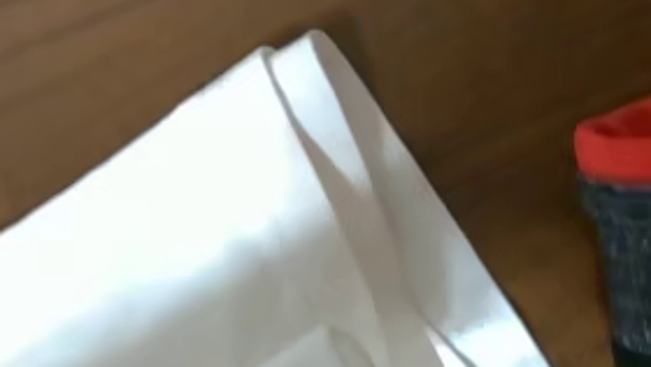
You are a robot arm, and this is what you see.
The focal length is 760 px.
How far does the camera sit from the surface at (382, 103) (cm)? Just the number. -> 19.4
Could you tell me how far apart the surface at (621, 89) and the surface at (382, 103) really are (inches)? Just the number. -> 2.3
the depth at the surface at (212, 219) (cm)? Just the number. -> 19.8
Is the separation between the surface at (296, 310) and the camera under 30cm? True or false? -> True.
